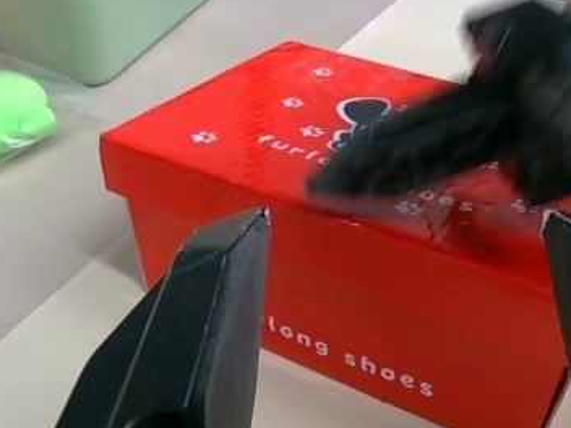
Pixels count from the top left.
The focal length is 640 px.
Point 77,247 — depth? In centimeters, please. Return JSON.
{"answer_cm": 35.5}
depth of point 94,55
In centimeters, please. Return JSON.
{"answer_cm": 48.6}
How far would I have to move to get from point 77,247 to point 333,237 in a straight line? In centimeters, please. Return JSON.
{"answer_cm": 18.0}
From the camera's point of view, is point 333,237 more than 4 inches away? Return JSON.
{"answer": true}
